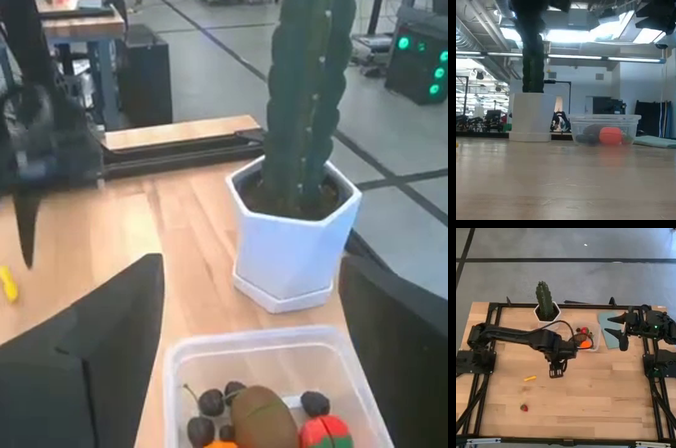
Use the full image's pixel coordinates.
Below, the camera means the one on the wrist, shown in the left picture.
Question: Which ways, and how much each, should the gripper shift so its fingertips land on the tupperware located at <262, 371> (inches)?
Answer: right 1.5 inches, down 8.9 inches, forward 8.9 inches

